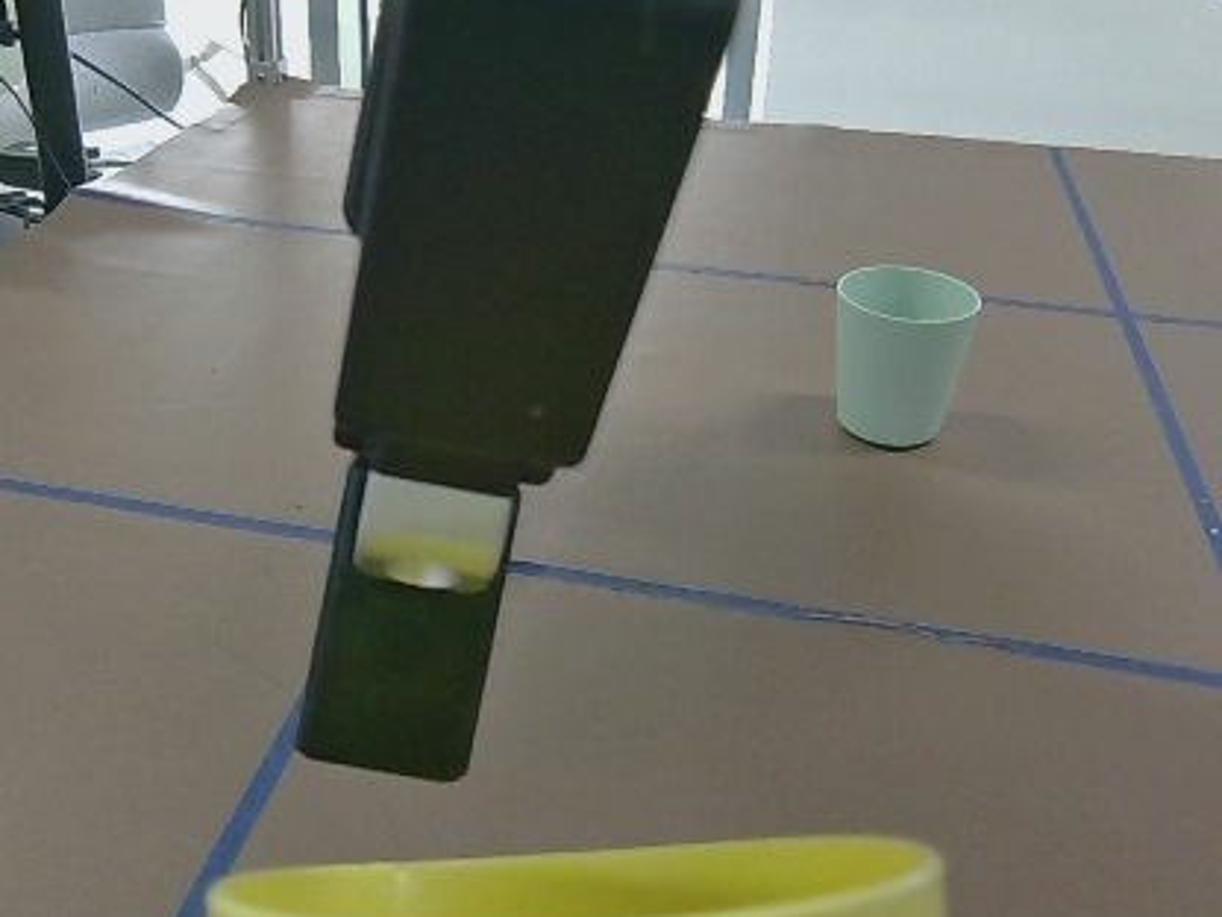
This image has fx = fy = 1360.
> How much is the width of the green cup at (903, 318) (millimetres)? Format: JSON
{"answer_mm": 67}
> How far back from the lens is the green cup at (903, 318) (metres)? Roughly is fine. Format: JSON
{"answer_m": 0.79}
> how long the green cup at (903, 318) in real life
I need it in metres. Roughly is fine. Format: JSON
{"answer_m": 0.10}
